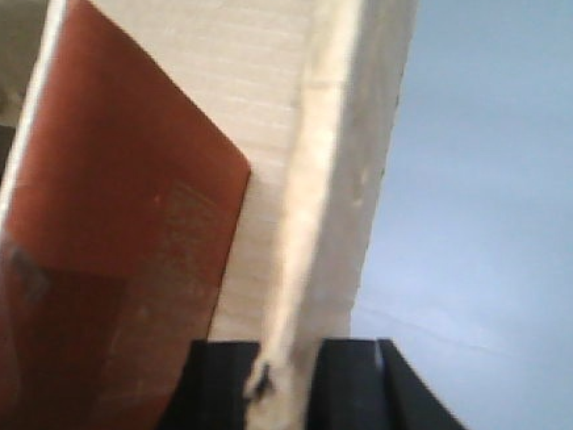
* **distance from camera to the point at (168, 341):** 22.1 centimetres
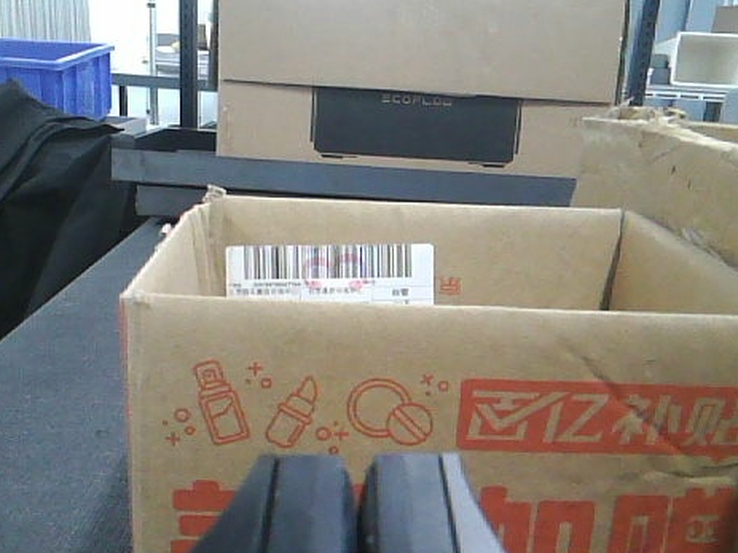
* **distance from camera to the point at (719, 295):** 27.8 centimetres
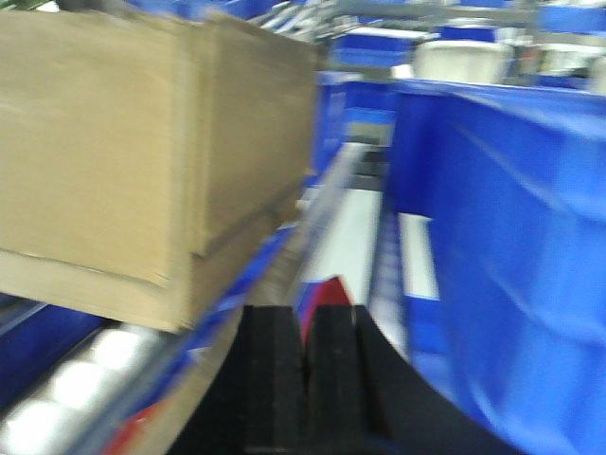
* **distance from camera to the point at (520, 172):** 24.5 centimetres
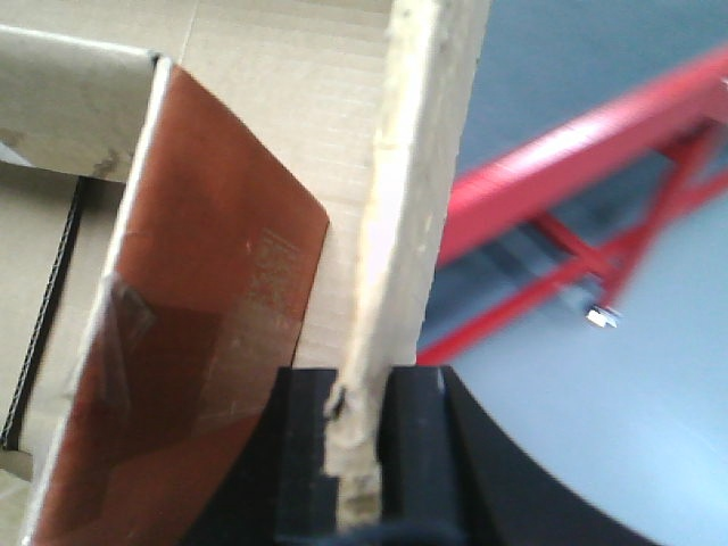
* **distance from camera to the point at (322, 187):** 27.5 centimetres
